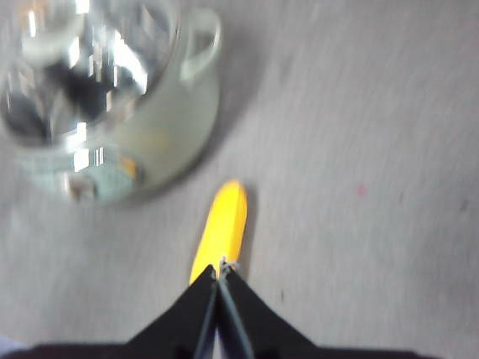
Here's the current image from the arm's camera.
Looking at the image, how far left or right of the fingertips is the corn?
right 0.001 meters
how far till the fingertips are even with the corn
A. 1.319 meters
B. 0.723 meters
C. 0.397 meters
D. 0.218 meters
D
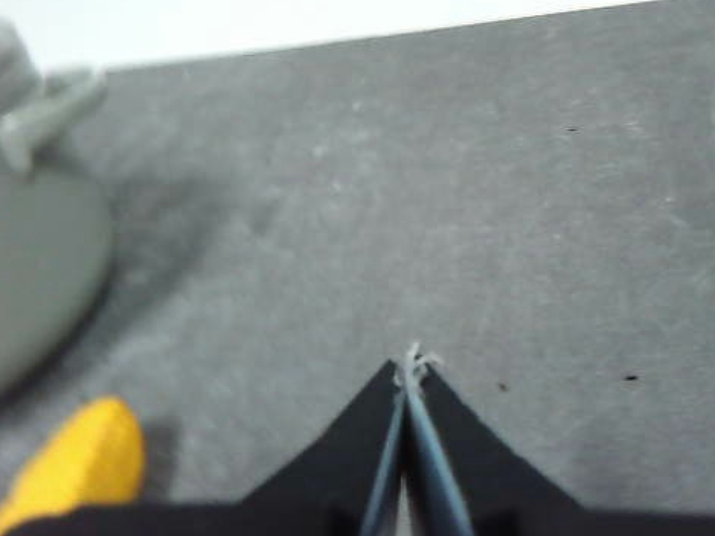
Looking at the image, how far left or right of the fingertips is the corn seen at (x=58, y=480)?
A. left 0.122 meters
B. right 0.122 meters
A
how far till the fingertips are even with the corn seen at (x=58, y=480)
A. 0.045 meters
B. 0.078 meters
B
